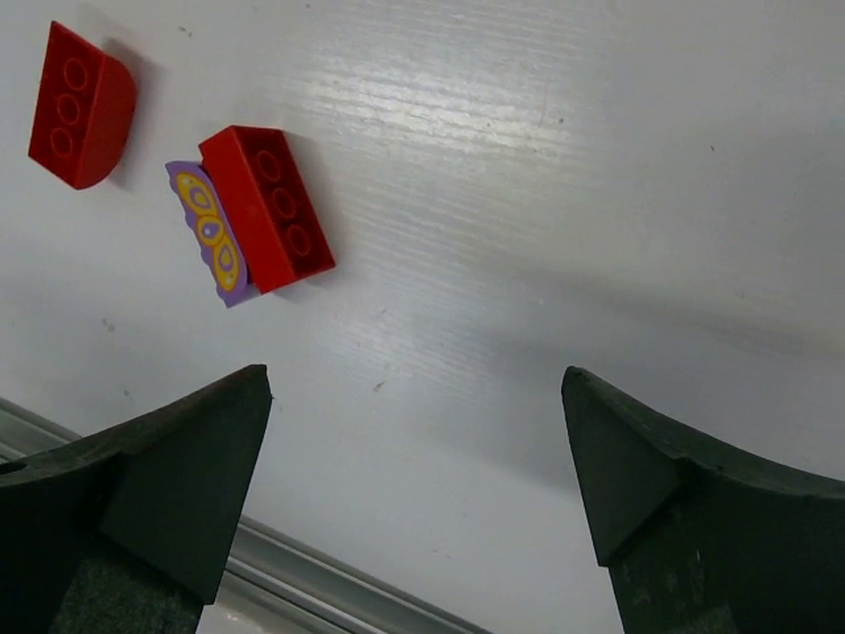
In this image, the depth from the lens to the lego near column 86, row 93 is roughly 224 mm.
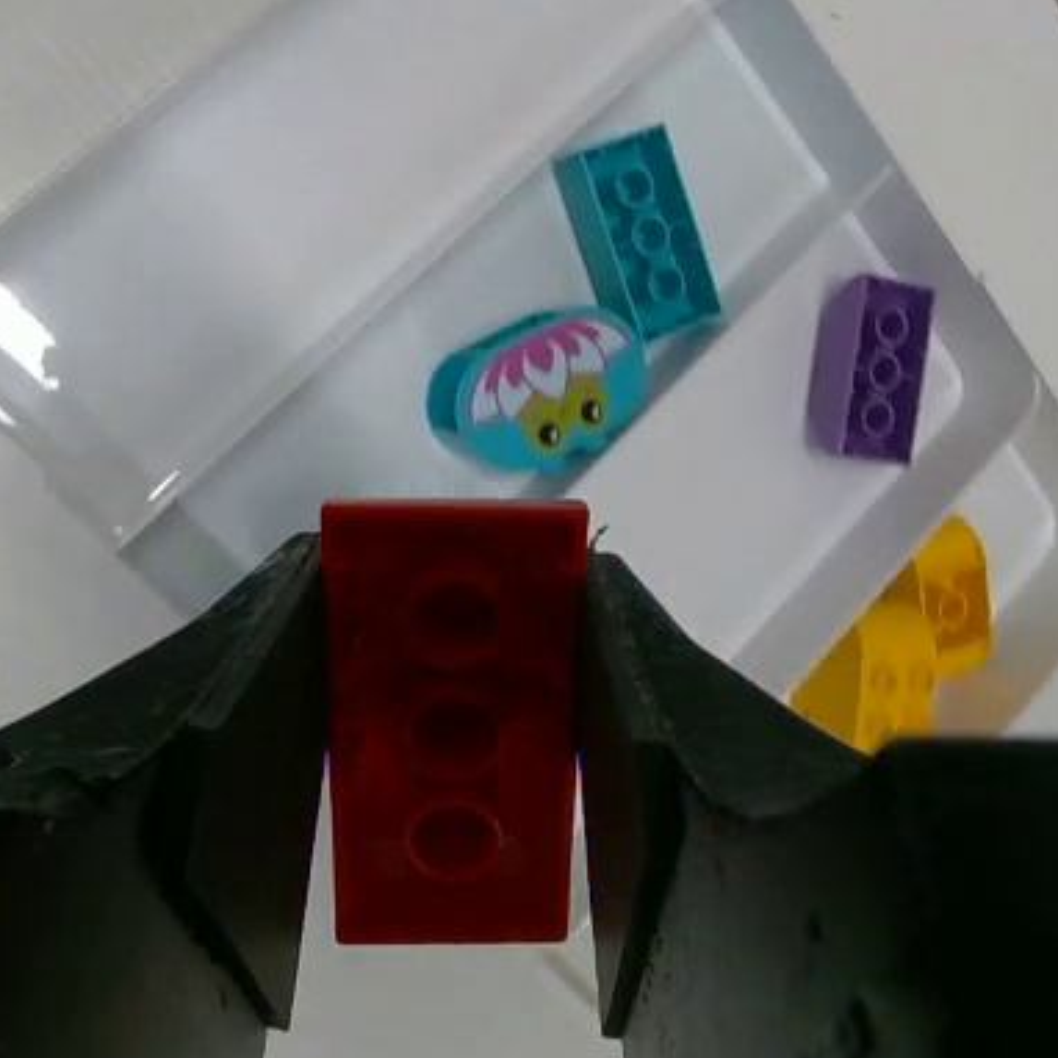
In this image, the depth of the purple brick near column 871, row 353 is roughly 376 mm.
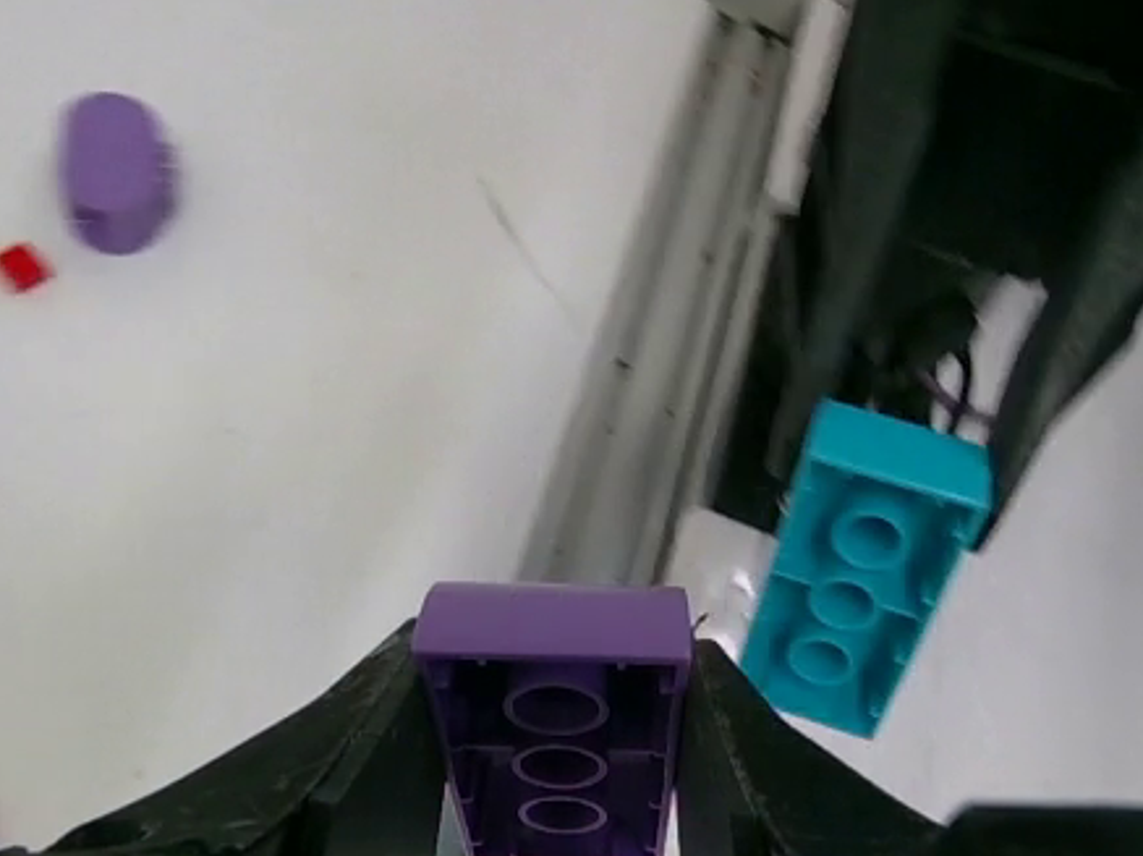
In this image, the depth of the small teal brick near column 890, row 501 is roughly 179 mm.
